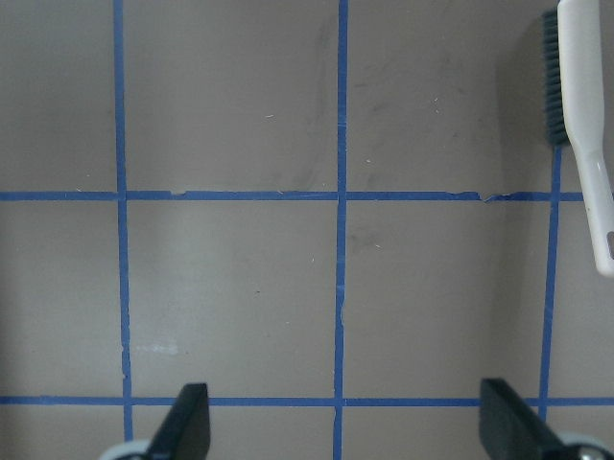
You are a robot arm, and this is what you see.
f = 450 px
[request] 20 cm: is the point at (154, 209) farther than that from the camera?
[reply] Yes
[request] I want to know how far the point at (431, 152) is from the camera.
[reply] 49.0 cm
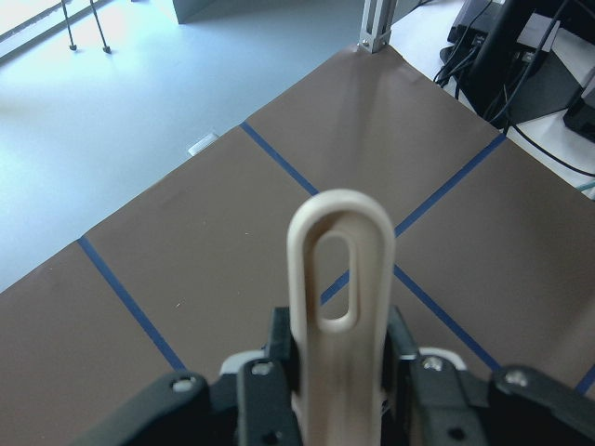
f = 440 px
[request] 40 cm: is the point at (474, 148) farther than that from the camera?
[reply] Yes
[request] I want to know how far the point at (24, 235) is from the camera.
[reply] 143.1 cm
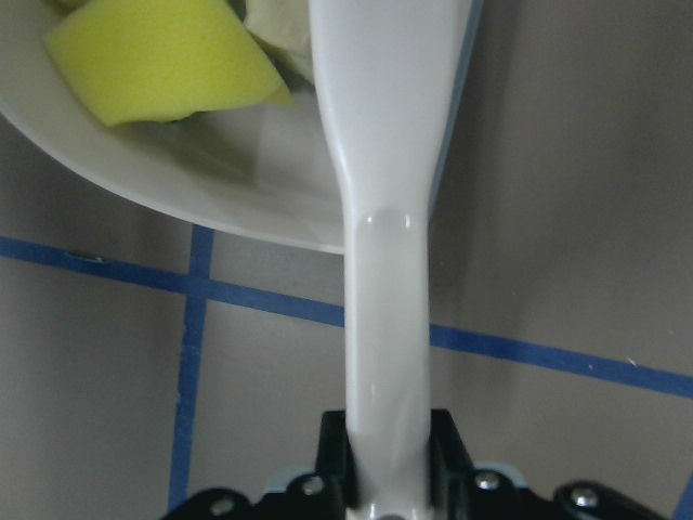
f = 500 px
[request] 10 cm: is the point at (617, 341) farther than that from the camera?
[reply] Yes
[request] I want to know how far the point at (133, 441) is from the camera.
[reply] 25.3 cm
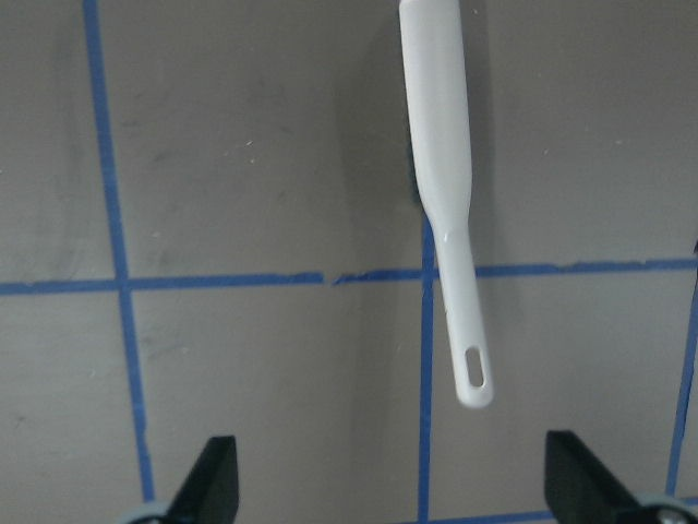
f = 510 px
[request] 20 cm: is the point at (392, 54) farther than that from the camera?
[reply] Yes
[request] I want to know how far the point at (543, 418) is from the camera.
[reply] 44.8 cm
